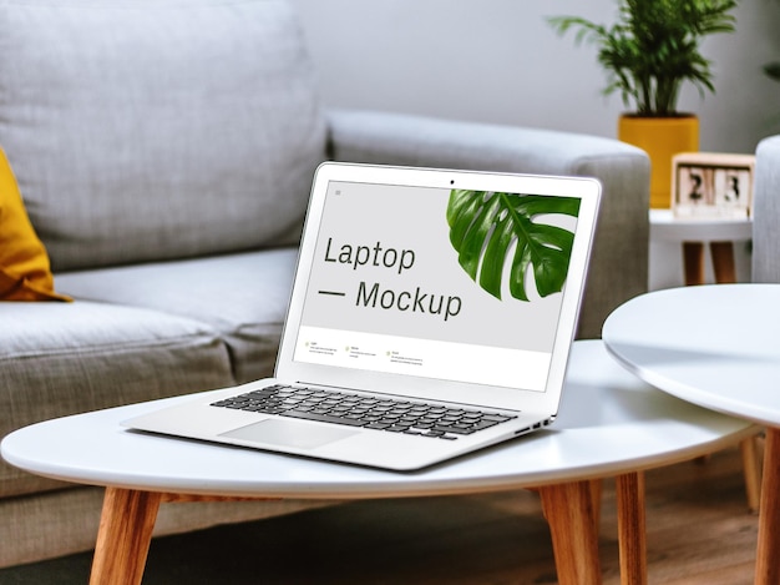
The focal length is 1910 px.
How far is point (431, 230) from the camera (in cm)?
191.4
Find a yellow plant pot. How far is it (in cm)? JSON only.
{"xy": [661, 147], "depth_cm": 321.8}
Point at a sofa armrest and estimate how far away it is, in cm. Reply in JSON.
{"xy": [525, 157], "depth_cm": 280.7}
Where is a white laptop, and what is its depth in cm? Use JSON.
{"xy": [416, 321], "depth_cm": 189.3}
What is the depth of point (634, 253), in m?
2.777
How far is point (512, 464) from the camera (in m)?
1.684
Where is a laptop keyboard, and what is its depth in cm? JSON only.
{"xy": [366, 412], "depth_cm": 180.9}
